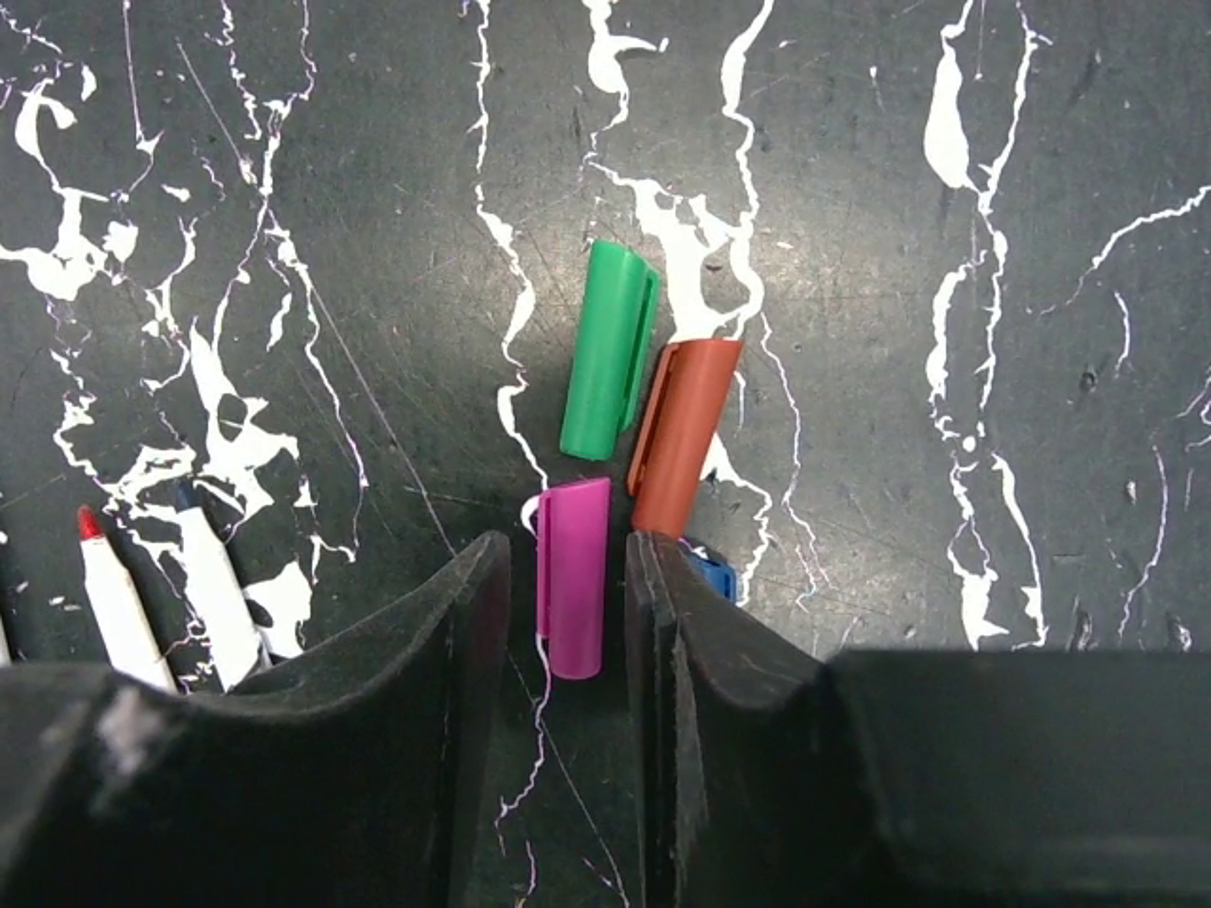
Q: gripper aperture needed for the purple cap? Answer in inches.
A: 0.5in
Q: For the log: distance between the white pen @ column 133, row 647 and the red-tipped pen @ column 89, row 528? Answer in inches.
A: 1.0in
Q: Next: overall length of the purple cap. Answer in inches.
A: 1.6in
